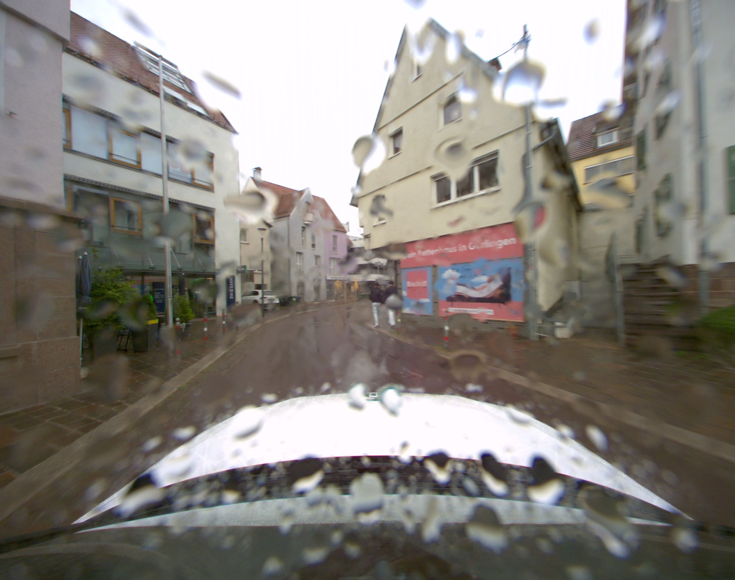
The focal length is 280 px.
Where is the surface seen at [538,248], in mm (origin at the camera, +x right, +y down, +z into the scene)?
(4496, -1074, 7450)

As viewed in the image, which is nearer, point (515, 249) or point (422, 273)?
point (515, 249)

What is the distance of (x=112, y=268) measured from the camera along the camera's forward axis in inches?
229

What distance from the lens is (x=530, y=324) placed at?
705 centimetres

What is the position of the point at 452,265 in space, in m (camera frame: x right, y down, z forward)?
(2.78, -0.78, 9.53)

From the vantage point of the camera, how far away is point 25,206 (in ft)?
11.6

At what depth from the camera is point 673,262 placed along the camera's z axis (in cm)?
644

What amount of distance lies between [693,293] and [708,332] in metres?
1.42

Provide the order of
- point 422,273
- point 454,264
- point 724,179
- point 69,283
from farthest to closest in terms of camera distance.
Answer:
1. point 422,273
2. point 454,264
3. point 724,179
4. point 69,283

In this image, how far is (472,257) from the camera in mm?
8914

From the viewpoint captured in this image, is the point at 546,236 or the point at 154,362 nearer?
the point at 154,362

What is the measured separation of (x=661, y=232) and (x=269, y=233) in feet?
93.6

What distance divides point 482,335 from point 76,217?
29.3 ft

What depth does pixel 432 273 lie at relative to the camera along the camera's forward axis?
10.2 metres

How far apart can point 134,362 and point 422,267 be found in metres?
8.73

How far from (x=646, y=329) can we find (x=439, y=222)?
20.0ft

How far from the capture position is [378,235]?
1220cm

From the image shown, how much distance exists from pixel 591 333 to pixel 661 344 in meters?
2.90

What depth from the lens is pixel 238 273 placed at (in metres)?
16.8

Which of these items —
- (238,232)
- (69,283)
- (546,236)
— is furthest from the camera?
(238,232)

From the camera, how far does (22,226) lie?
3572mm

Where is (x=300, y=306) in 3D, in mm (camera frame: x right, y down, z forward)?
(-6805, 1672, 25820)

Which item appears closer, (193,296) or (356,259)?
(193,296)
